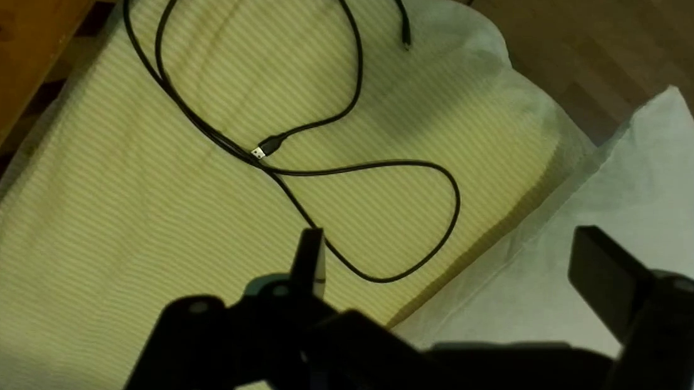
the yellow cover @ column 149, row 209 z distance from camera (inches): 19.7
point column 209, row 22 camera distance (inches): 17.1
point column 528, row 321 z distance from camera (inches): 19.6
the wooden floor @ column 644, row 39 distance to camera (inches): 49.0
